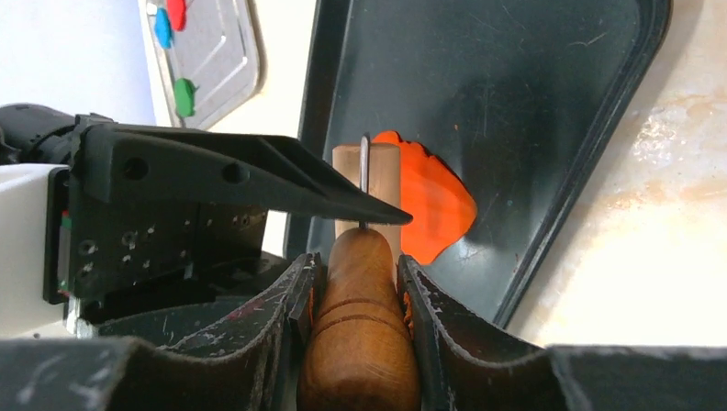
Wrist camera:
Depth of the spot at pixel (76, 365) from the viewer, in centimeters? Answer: 3.2 cm
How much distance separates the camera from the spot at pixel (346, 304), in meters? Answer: 0.105 m
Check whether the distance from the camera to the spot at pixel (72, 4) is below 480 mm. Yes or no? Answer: no
